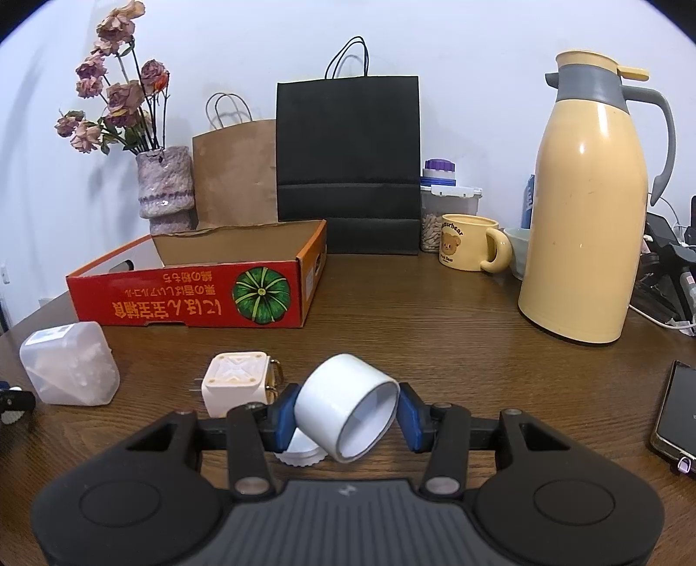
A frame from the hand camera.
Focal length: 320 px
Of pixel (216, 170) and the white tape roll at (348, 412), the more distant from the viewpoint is pixel (216, 170).
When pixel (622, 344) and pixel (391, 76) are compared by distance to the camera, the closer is pixel (622, 344).
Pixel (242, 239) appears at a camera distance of 20 in.
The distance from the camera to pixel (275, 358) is 11 in.
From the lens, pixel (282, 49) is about 20 in away.
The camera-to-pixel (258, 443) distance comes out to 3 in.
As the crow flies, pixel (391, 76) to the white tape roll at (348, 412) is 22 in.
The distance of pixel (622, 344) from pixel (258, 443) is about 15 in.
